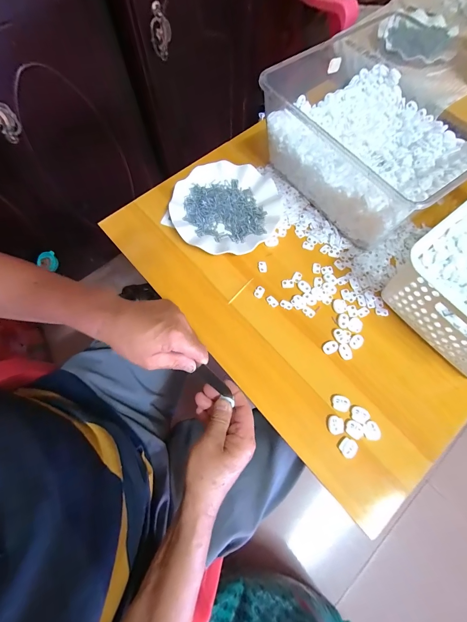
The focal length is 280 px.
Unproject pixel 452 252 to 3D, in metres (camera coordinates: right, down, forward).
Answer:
(0.324, -0.086, 0.410)

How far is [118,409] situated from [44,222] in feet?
1.75

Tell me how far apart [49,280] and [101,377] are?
20.7 cm

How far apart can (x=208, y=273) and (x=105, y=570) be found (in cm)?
36.2

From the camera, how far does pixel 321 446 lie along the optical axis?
35.7 cm

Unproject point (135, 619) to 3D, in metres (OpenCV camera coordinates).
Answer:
(-0.096, 0.300, 0.269)

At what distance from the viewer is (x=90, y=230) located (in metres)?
0.78

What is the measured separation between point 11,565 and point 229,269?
0.38 metres

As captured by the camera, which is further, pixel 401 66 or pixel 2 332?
pixel 2 332

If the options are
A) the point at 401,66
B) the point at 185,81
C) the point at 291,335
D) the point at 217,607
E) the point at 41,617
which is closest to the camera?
the point at 41,617

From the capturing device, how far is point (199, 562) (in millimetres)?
277

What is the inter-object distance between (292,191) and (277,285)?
18.5cm

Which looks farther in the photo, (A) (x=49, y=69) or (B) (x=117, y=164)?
(B) (x=117, y=164)

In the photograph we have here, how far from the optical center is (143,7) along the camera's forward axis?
52.8 centimetres

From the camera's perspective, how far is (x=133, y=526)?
0.33 meters

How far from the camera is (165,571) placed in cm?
27.9

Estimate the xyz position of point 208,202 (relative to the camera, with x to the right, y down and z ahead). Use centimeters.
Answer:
(-4.3, -18.5, 47.4)

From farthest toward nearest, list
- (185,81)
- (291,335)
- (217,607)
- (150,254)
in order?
(185,81), (217,607), (150,254), (291,335)

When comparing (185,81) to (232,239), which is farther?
(185,81)

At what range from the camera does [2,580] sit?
0.615 feet

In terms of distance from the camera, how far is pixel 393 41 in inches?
24.66

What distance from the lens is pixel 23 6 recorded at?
16.91 inches

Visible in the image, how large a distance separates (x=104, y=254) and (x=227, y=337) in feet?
2.16
